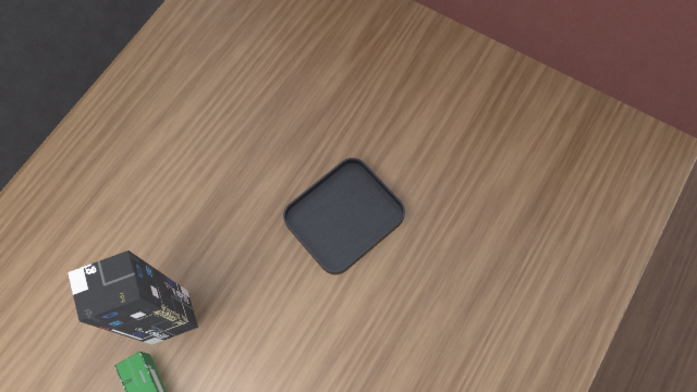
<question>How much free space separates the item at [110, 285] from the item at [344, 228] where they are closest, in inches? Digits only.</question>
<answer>5.1</answer>
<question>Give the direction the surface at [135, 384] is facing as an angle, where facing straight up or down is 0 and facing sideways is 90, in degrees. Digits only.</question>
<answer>0</answer>
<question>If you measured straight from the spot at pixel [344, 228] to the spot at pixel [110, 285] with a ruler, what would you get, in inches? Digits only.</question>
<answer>10.8</answer>
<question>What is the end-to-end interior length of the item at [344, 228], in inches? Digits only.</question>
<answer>4.4</answer>
